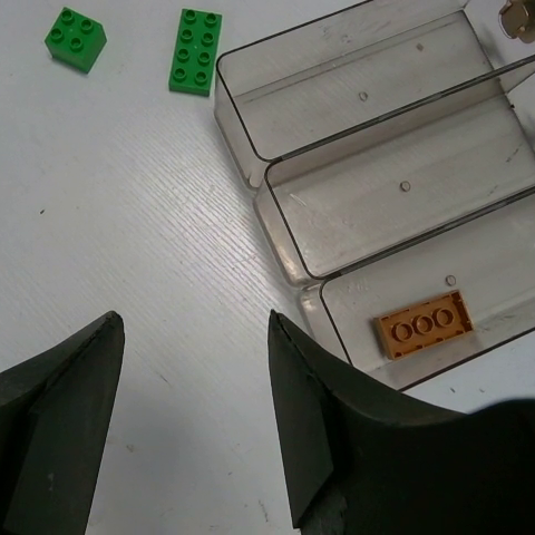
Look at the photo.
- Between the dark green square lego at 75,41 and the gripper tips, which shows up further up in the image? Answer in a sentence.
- The dark green square lego at 75,41 is further up in the image.
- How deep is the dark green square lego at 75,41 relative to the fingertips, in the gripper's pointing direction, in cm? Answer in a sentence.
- The gripper's remaining advance to be level with the dark green square lego at 75,41 is 25.0 cm.
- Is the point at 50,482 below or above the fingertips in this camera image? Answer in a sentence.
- In the camera image, the point at 50,482 is below the fingertips.
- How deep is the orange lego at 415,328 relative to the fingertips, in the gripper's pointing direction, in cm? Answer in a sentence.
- The gripper's remaining advance to be level with the orange lego at 415,328 is 8.5 cm.
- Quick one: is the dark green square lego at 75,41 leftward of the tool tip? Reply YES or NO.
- YES
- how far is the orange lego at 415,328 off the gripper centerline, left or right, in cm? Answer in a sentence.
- The side-to-side move that centers the gripper on the orange lego at 415,328 is 14.9 cm to the right.
